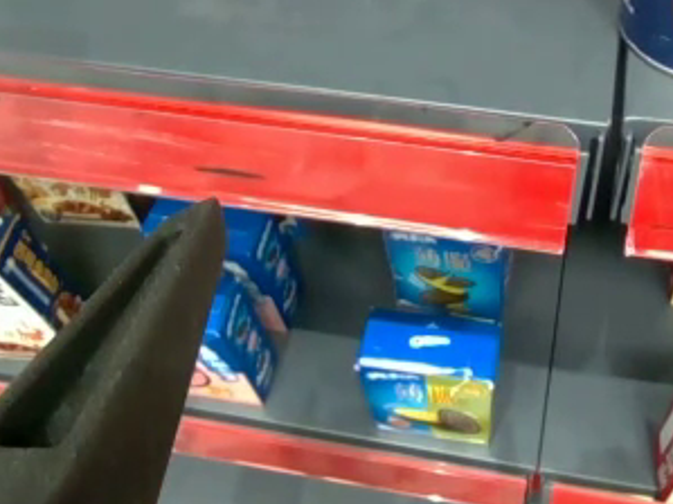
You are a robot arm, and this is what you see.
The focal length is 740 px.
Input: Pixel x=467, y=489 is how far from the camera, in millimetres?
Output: Its depth is about 608 mm.
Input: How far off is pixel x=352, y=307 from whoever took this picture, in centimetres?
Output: The depth is 67.7 cm.
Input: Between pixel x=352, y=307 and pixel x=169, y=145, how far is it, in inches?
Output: Around 15.9 in, point to point.
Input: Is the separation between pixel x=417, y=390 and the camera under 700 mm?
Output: Yes
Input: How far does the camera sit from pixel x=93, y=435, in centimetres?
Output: It's 8.1 cm away.
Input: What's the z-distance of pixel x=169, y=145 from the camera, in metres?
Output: The camera is 0.293 m from pixel x=169, y=145.
